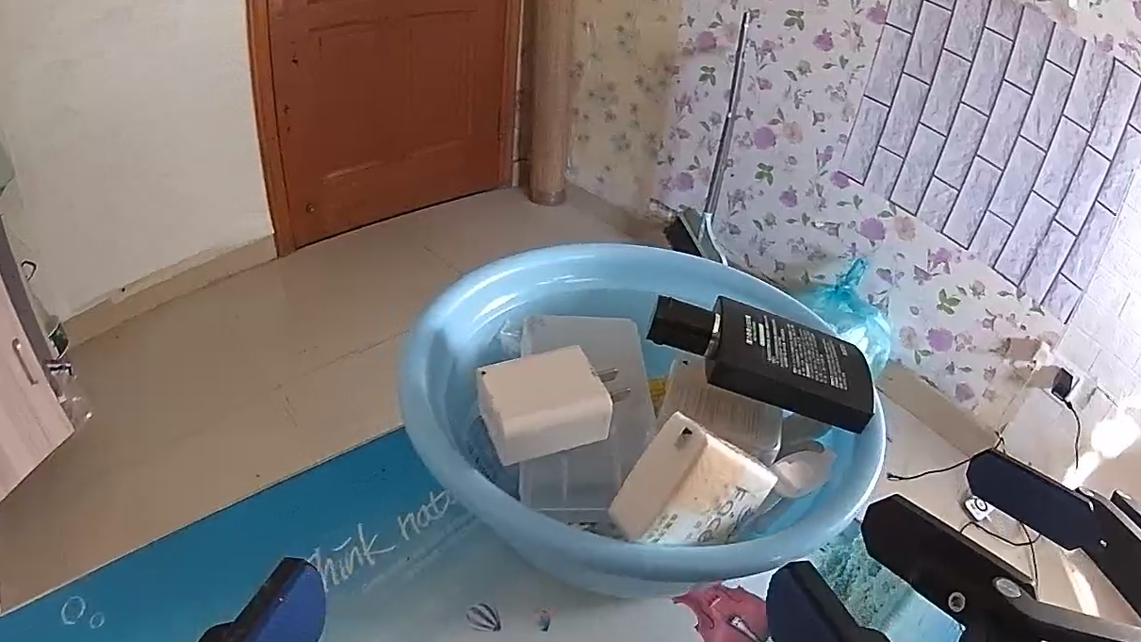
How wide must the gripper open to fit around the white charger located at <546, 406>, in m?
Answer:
0.049 metres
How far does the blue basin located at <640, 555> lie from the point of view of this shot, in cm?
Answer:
20.0 centimetres
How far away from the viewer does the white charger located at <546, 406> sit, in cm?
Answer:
21.9 centimetres
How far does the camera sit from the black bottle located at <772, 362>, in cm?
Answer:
25.7 centimetres
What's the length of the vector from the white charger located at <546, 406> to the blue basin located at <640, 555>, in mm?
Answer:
65 millimetres
